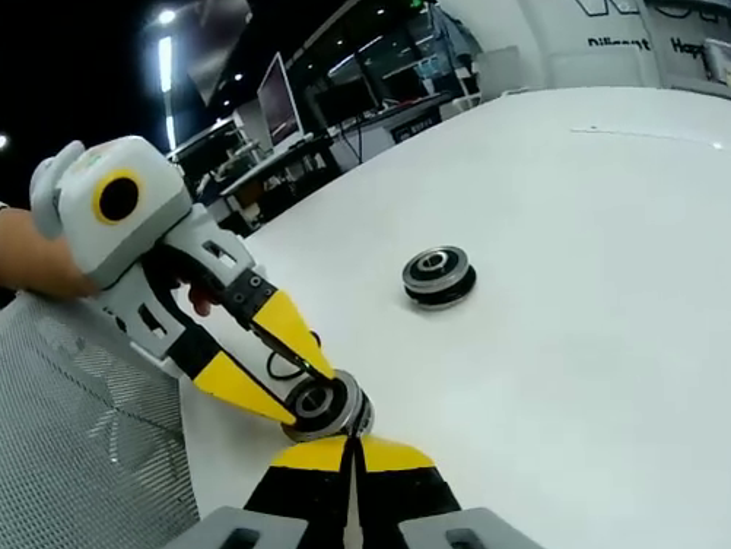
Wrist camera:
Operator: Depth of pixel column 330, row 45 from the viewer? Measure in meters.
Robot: Approx. 3.583 m
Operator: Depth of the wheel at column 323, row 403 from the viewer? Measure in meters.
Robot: Approx. 0.126 m
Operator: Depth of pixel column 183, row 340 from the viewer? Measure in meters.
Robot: Approx. 0.124 m
